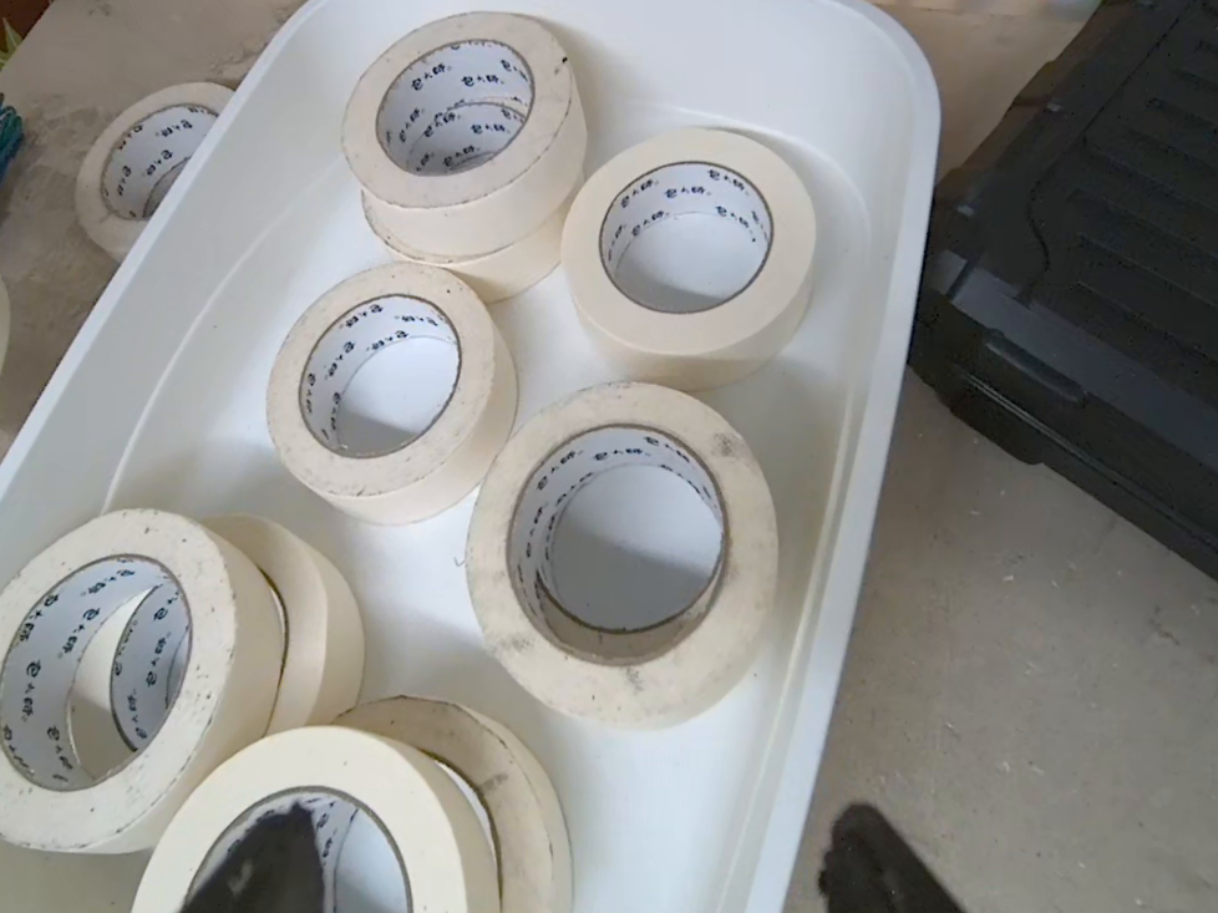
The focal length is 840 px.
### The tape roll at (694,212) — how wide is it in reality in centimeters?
Roughly 11.6 cm.

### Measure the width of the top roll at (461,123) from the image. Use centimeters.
Roughly 10.9 cm.

